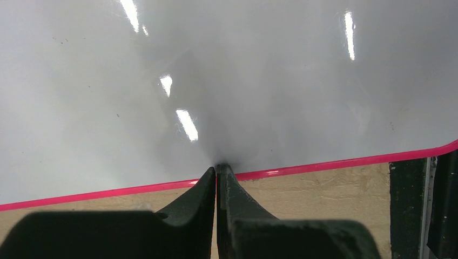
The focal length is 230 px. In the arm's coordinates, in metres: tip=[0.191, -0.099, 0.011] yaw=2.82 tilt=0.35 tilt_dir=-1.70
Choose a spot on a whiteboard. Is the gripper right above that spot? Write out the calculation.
Whiteboard: at (243, 81)
Where the gripper would land: (220, 167)
Offset right in the image ≈ 0.013 m
Offset up in the image ≈ 0.056 m
Image right, in the arm's axes = (cos(yaw), sin(yaw)) = (cos(2.82), sin(2.82)) = (-0.949, 0.316)
Image up, in the arm's axes = (-sin(yaw), cos(yaw)) = (-0.316, -0.949)
Move = offset right × image right + offset up × image up = 0.013 × (-0.949, 0.316) + 0.056 × (-0.316, -0.949) = (-0.030, -0.049) m
Goal = tip + move = (0.191, -0.099) + (-0.030, -0.049) = (0.161, -0.148) m
Length of the move = √((-0.030)² + (-0.049)²) = 0.057 m
Lined up (within 0.02 m)? 0.057 ≥ 0.02, so no
